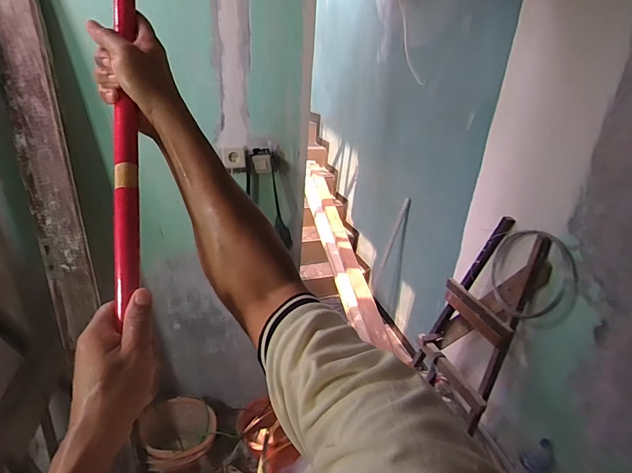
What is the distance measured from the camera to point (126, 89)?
0.419 metres

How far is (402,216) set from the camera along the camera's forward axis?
9.189 ft

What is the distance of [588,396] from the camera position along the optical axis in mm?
1467

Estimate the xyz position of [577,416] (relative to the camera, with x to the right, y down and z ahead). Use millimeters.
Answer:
(1043, 719, 1514)

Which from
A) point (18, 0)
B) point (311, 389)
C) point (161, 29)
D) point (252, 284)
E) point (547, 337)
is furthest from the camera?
point (547, 337)

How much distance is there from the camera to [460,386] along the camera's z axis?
5.880 feet

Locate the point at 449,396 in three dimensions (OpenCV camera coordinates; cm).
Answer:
(77.3, 92.5, 220.1)

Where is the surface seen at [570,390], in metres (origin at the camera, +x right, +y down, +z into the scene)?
(1.021, 0.621, 1.525)

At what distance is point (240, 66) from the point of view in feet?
4.108

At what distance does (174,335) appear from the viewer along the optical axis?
1.622 m

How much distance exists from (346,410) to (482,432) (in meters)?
2.035

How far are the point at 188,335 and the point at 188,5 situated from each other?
4.078 ft

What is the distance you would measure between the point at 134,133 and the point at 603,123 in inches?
57.04

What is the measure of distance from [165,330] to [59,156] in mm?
832

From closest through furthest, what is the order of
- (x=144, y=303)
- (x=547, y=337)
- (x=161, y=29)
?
(x=144, y=303)
(x=161, y=29)
(x=547, y=337)

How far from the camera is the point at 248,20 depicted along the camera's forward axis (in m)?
1.202

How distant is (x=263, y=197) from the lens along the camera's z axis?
1.422 meters

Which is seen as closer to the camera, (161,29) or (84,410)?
(84,410)

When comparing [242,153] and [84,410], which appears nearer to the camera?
[84,410]

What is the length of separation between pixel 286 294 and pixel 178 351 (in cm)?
144.3

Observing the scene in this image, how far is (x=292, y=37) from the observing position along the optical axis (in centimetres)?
124.3

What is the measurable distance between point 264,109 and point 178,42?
1.075 feet

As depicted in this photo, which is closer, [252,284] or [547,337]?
[252,284]
